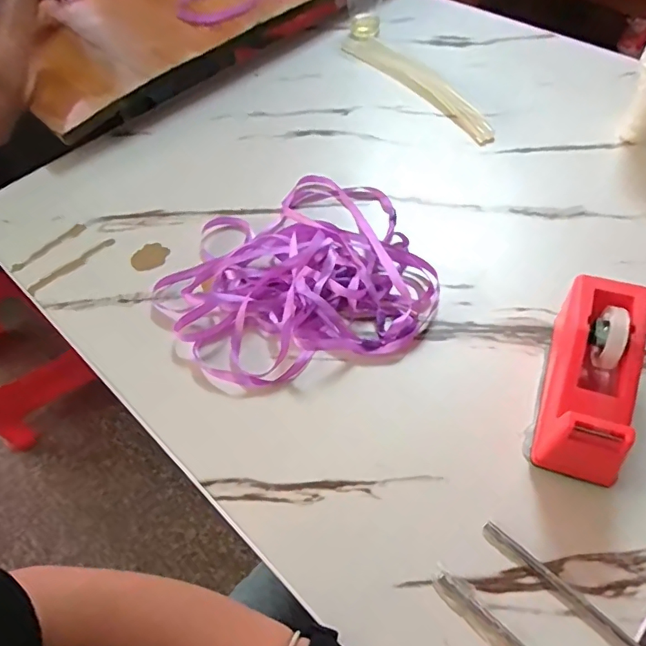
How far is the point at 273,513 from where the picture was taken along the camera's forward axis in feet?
1.223

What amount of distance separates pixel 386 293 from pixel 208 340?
176mm

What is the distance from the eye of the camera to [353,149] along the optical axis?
66.1cm

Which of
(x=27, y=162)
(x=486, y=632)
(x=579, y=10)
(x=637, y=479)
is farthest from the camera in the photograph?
(x=579, y=10)

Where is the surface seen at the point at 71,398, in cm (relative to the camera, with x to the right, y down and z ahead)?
(-63.8, 19.6, 129.4)

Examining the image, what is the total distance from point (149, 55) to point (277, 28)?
201 mm

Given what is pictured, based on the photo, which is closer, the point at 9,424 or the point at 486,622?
the point at 486,622

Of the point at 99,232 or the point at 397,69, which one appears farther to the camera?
the point at 397,69

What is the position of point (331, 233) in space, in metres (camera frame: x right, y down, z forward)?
(0.010, -0.091, 0.513)

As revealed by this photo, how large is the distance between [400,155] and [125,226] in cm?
34.7

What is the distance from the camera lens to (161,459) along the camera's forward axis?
3.855ft

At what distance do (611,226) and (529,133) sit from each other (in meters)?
0.180

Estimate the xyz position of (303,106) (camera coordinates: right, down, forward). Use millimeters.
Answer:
(-24, -300, 711)

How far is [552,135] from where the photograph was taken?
62.1 cm

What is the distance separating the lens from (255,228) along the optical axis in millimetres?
564

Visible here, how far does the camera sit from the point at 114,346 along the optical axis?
56.0cm

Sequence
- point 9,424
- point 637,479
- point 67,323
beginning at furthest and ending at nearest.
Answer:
1. point 9,424
2. point 67,323
3. point 637,479

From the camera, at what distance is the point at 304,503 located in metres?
0.374

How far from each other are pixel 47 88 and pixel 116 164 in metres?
0.151

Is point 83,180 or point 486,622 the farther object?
point 83,180

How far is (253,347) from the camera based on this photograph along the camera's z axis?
18.35 inches

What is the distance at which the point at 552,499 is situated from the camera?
0.350 m

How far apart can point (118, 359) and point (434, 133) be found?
47.2 centimetres
